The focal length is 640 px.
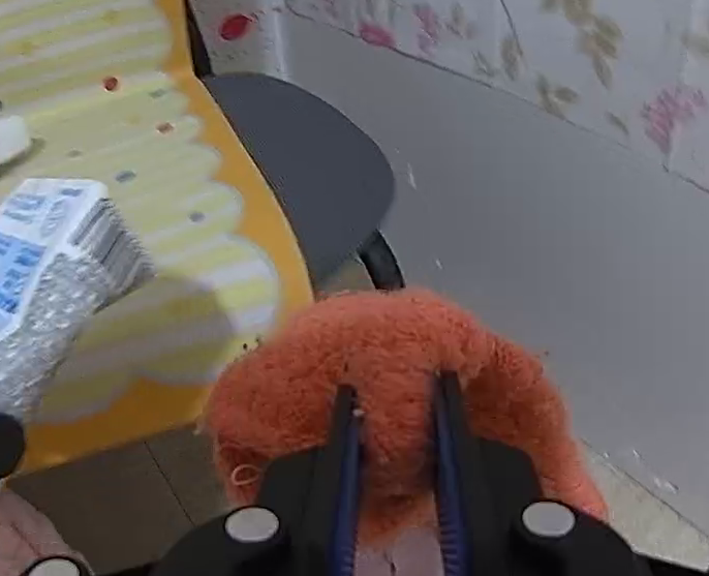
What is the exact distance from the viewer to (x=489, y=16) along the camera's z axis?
0.580 m

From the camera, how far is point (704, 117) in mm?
433

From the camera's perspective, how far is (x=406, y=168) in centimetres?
82.6

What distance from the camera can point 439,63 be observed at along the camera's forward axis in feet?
2.217

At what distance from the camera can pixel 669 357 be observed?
579 millimetres

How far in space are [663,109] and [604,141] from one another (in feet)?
0.248

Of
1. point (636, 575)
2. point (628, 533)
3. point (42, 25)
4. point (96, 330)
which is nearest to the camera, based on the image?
point (636, 575)

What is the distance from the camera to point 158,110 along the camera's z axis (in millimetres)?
534

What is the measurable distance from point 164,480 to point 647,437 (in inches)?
23.35

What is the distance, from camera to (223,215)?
0.375 metres

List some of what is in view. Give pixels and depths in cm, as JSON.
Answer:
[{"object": "orange knitted glove", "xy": [392, 380], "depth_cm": 11.7}]

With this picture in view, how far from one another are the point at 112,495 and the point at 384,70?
64.9cm

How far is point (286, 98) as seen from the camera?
1.650 ft

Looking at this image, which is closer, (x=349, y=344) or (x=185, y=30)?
(x=349, y=344)

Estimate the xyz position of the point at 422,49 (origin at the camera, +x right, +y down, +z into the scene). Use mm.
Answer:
(76, -272, 690)

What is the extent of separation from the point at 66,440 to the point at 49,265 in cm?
17.9

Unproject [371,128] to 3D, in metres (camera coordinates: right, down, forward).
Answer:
(0.022, -0.217, 0.854)

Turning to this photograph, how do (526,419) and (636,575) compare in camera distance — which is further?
(526,419)
